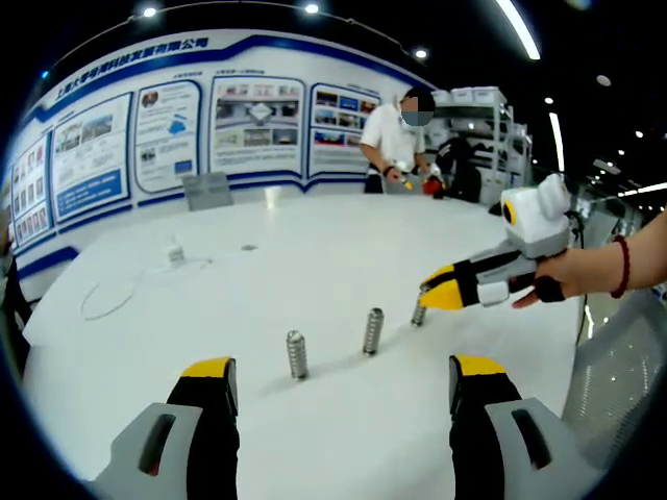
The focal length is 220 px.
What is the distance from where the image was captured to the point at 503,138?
2.201 m

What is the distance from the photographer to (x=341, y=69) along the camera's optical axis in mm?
1868

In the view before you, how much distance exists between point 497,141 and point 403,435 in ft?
7.649

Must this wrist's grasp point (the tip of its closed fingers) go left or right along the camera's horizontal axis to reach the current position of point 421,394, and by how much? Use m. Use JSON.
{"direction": "right", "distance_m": 0.075}

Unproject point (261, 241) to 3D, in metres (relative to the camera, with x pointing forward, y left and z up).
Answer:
(0.518, 0.191, 0.035)

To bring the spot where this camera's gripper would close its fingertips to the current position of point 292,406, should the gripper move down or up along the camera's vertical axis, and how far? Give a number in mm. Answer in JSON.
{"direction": "down", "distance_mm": 74}

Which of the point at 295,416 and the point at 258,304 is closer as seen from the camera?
the point at 295,416

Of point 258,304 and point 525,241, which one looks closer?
point 525,241

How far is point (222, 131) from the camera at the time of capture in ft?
5.267

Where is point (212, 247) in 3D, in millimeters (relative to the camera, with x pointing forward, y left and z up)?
(473, 307, 19)

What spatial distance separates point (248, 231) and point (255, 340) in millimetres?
420

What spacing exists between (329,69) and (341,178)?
1.359 meters

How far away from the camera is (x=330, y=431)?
138mm

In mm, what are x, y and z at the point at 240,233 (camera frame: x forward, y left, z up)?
(566, 272, 59)

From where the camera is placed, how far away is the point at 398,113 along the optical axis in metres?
1.245

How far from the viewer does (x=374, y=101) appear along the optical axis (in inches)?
89.02

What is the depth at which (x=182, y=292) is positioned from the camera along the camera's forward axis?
0.977 feet

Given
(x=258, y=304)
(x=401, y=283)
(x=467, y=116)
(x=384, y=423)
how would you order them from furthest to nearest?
1. (x=467, y=116)
2. (x=401, y=283)
3. (x=258, y=304)
4. (x=384, y=423)

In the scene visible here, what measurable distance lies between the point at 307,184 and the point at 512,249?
2321 millimetres

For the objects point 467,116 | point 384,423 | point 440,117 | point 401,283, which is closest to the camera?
point 384,423

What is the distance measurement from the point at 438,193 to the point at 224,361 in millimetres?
1621

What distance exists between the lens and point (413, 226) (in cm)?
70.3

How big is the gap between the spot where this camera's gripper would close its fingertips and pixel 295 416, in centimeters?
9.4

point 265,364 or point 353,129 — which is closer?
point 265,364

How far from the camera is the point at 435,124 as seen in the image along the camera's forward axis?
2346 millimetres

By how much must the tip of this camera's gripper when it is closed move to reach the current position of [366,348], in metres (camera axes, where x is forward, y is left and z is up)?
(0.103, -0.025, -0.040)

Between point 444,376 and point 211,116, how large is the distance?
2293mm
